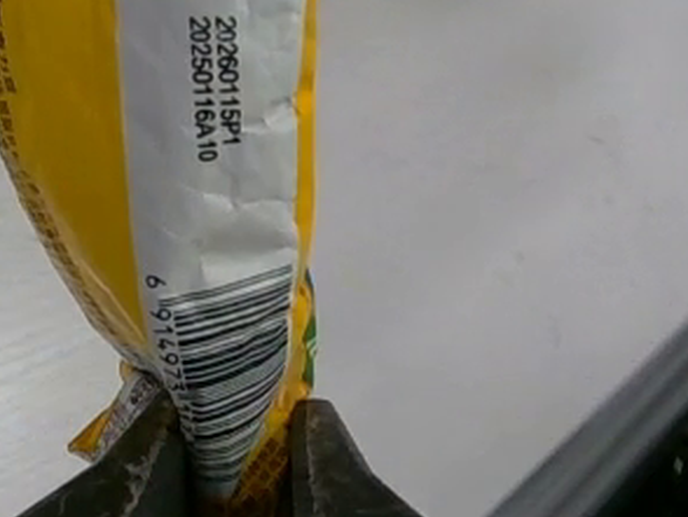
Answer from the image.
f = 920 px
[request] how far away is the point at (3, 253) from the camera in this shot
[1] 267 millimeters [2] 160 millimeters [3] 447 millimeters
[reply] 1
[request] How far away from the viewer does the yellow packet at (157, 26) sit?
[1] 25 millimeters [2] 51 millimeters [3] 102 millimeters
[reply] 3
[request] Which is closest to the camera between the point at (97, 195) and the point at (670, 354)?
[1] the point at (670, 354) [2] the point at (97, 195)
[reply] 2
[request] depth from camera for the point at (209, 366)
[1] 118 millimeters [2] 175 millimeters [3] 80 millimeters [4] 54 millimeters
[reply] 1
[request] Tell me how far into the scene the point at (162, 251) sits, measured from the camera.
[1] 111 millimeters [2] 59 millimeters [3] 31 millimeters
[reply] 1
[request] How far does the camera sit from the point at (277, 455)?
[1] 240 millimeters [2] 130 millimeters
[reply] 2
